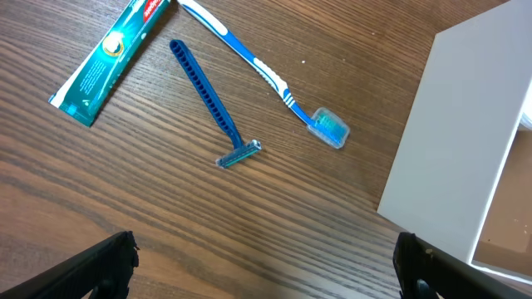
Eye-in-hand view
the blue-and-white toothbrush along-axis offset from the gripper tips: 15.0 cm
sensor-to-blue razor at <244, 150> distance: 22.4 cm
finger alignment to the toothpaste tube: left 14.9 cm, up 1.7 cm
the toothpaste tube approach depth from fingertips: 14.0 cm
left or right from the jaws to the blue-and-white toothbrush: right
left or right from the jaws to the blue razor at <244, 150>: left
